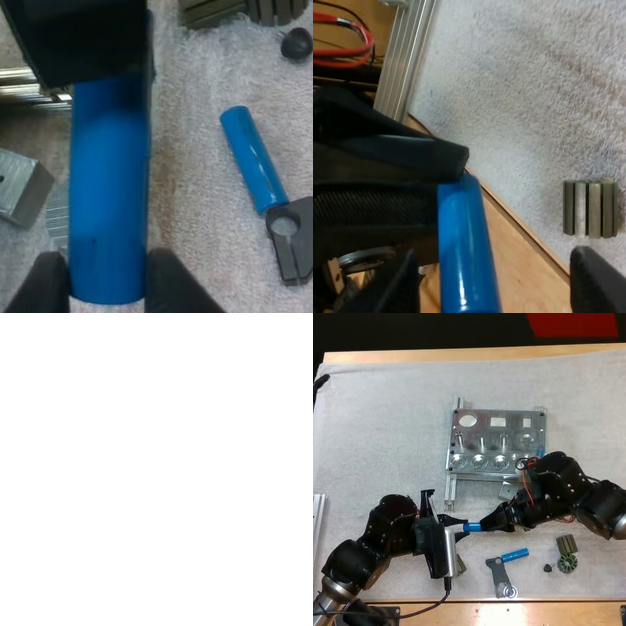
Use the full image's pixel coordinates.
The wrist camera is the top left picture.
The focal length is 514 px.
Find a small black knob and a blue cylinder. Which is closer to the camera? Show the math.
Small black knob: at (297, 44), depth ≈ 31.6 cm
Blue cylinder: at (108, 190), depth ≈ 9.3 cm
Compare the depths: 9.3 < 31.6
Answer: blue cylinder
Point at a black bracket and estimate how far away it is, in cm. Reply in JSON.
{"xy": [311, 233], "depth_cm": 26.6}
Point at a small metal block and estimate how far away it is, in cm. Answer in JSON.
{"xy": [6, 187], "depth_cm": 32.9}
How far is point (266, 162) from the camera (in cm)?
29.1
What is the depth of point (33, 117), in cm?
38.4
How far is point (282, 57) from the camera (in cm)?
33.1
